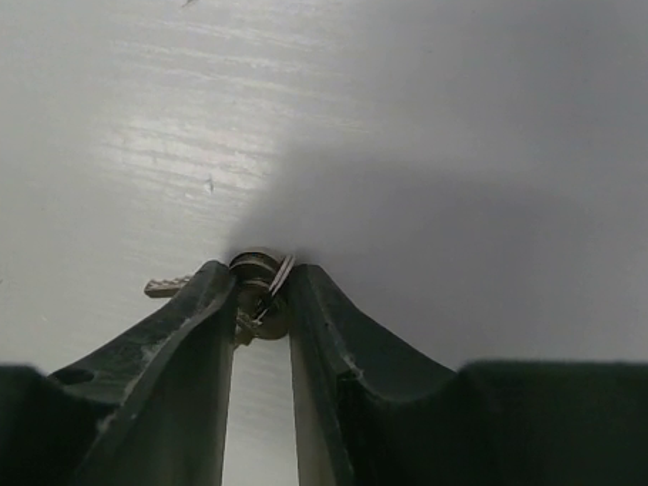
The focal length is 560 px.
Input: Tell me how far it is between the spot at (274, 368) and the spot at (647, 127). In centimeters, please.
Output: approx 11.2 cm
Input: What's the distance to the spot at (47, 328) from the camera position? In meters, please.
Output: Looks like 0.173 m.
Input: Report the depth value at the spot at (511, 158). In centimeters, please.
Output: Depth: 13.3 cm.
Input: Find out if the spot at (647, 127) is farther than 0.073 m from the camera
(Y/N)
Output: Y
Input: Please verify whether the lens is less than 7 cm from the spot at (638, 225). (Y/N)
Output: N
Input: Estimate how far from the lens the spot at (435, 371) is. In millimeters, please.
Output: I'd estimate 80 mm.
